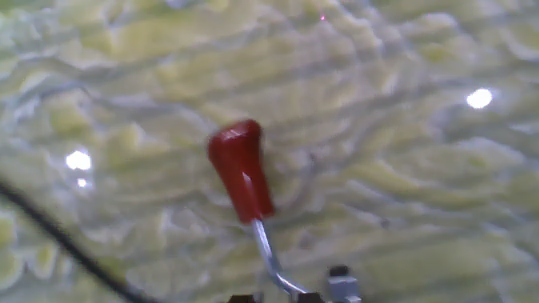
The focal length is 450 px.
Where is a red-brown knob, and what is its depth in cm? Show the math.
Pixel: (234, 149)
Endpoints: (232, 125), (248, 222)
Size in the image = √((248 − 232)² + (222 − 125)²) = 98 px
Actual size ≈ 7.2 cm
Distance from the camera = focal length × actual size / size in the image = 450 × 7.2 / 98 = 33.1 cm
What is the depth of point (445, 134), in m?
0.371
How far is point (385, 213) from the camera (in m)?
0.379
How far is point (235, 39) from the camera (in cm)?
37.7
